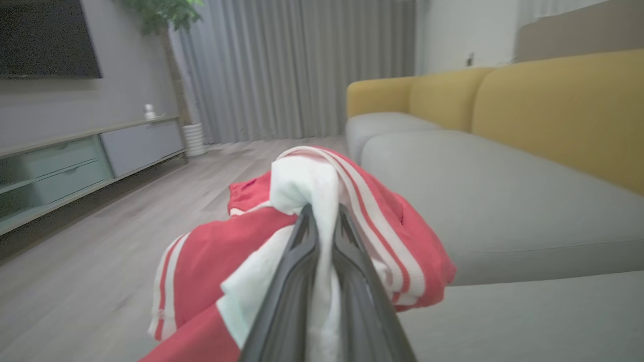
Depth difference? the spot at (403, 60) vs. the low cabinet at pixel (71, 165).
1.75 meters
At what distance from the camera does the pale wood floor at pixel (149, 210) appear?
1.53 meters
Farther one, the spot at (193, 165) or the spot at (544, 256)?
the spot at (193, 165)
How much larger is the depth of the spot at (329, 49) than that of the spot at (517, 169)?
2.47 meters
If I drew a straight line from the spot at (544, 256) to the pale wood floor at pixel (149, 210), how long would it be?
1.84 meters
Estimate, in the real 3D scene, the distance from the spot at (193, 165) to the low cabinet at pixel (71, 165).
1.14 meters
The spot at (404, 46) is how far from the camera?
3.13 meters
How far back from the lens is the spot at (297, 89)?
3.33 meters
